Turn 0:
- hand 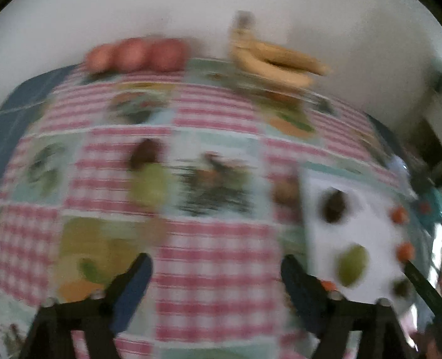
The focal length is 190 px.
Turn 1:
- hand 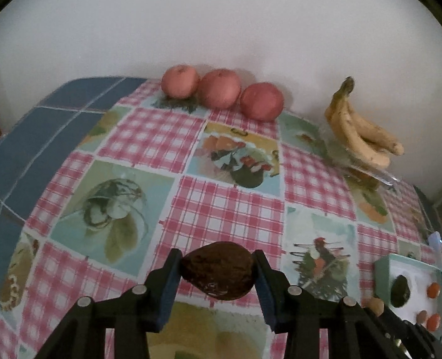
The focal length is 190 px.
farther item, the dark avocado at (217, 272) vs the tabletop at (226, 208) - the tabletop
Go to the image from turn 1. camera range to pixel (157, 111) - 0.296 meters
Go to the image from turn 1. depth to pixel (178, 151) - 0.240 meters
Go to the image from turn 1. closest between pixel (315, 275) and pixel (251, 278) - pixel (251, 278)
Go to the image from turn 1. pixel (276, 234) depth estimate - 0.195 meters
